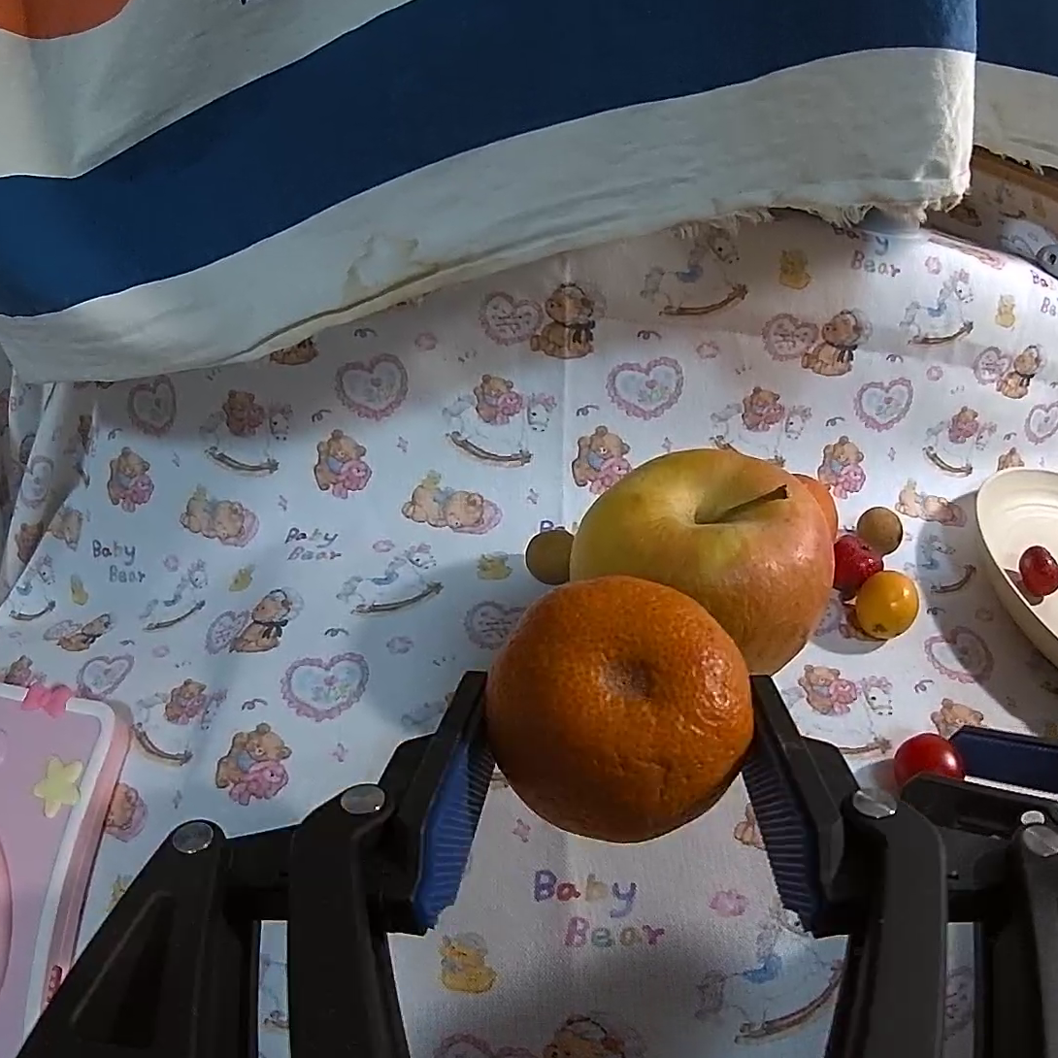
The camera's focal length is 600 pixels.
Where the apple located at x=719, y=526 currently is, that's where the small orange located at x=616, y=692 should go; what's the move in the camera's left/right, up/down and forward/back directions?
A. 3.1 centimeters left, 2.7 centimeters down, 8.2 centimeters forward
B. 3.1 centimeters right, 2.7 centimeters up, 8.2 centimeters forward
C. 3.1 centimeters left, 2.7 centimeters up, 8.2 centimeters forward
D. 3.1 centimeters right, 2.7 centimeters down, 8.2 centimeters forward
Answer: B.
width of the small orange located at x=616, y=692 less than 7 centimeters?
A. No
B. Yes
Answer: B.
